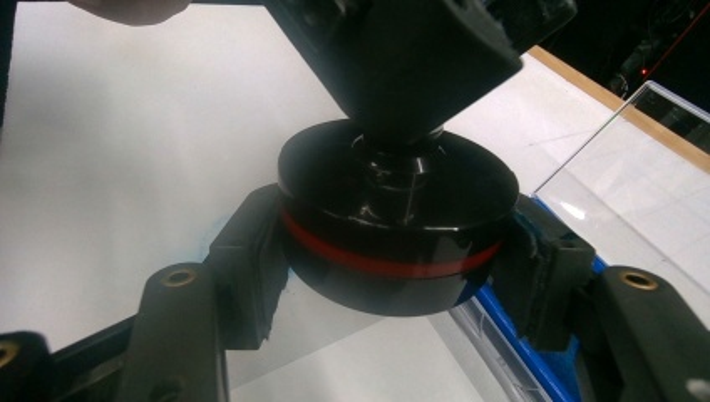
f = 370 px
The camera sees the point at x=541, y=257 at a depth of seventy-six millimetres.
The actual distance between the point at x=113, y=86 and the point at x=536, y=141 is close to three hundred twenty-six millimetres.
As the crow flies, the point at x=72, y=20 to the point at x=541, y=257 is three hundred eighty-six millimetres.
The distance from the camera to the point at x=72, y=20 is two hundred ninety-nine millimetres.
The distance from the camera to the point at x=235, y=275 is seventy-two millimetres.
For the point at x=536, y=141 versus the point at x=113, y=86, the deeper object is the point at x=536, y=141.
